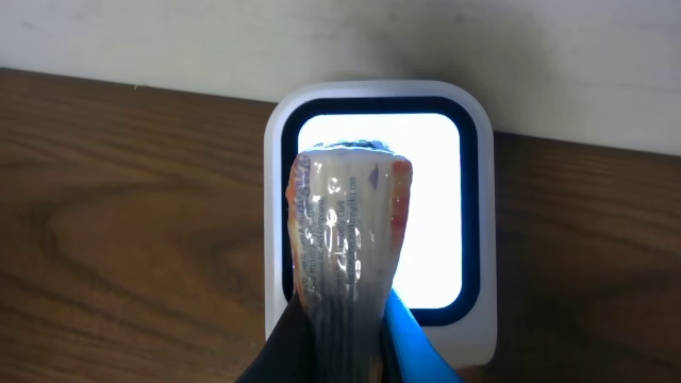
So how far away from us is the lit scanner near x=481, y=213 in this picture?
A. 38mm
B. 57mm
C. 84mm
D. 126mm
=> D.
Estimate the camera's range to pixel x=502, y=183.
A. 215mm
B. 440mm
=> A.
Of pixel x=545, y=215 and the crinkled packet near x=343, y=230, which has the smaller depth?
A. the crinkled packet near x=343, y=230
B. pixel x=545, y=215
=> A.
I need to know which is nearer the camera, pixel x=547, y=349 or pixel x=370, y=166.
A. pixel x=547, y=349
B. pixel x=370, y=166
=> B.
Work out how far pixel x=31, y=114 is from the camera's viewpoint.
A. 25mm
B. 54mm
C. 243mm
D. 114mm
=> C.
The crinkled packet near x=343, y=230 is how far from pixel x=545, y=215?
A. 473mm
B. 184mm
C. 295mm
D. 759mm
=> B.
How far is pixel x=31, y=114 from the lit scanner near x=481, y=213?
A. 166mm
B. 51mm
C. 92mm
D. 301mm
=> D.
